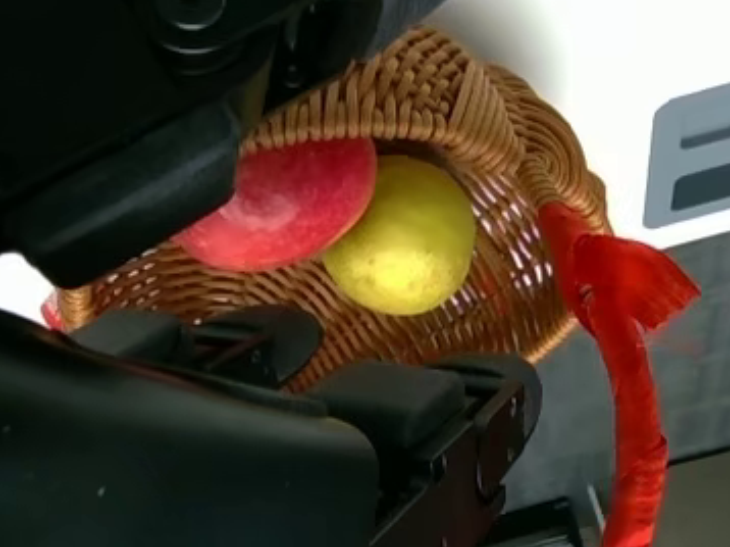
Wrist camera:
I'd like the distance from the camera to point (206, 47). Measure in meters. 0.077
Camera distance of point (702, 417)? Measure in meters. 2.619
quick q: point (182, 480) under 0.17 metres from the cam? yes
what's the real distance point (702, 417) to point (206, 47)
Measure in meters. 2.818
From where the camera stands, is point (631, 5) or point (323, 64) closer? point (323, 64)
